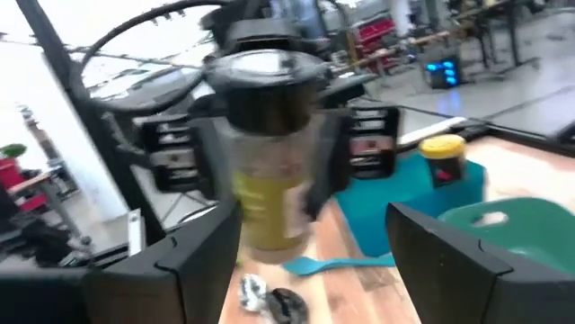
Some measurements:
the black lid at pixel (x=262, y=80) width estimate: 38mm
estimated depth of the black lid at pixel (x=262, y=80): 104mm
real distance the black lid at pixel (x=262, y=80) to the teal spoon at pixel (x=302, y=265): 347mm
